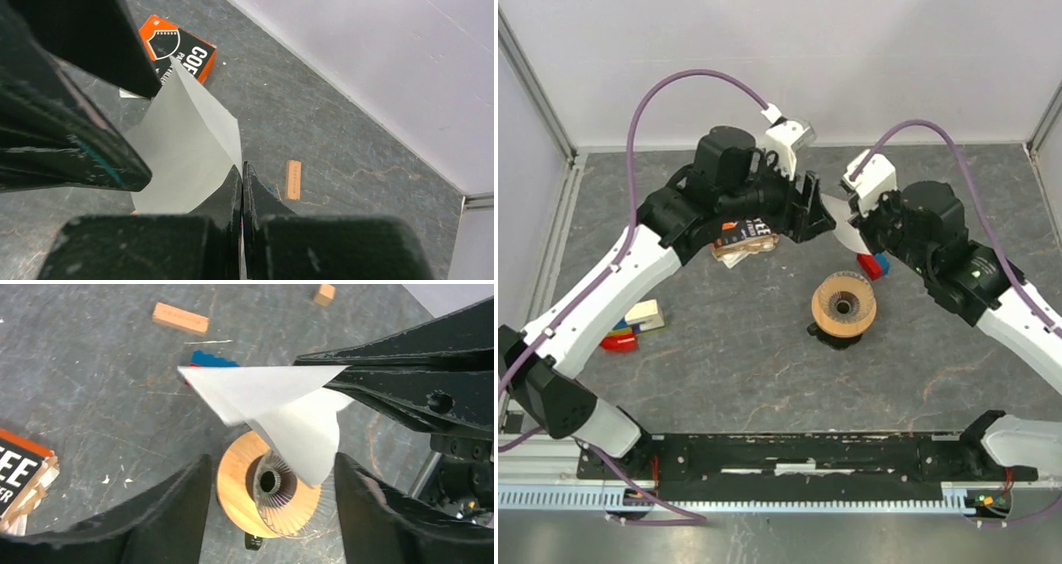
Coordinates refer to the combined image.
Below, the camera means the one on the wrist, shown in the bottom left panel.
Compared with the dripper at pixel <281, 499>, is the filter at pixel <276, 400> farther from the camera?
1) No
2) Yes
1)
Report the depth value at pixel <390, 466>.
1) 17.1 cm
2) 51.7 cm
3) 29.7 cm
2)
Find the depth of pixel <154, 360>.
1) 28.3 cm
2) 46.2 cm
2)
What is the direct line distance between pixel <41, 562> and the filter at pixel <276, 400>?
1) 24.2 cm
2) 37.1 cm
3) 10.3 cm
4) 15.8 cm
3)
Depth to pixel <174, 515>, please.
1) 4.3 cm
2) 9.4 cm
2)
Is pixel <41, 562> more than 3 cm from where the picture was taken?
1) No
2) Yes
2)
